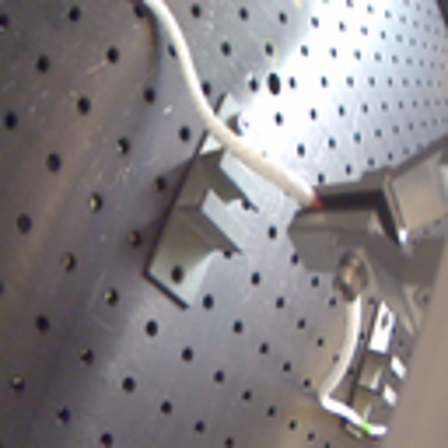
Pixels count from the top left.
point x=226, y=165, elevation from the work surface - 2.7 centimetres
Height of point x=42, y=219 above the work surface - 0.0 centimetres
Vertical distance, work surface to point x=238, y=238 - 2.8 centimetres
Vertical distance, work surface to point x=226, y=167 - 2.7 centimetres
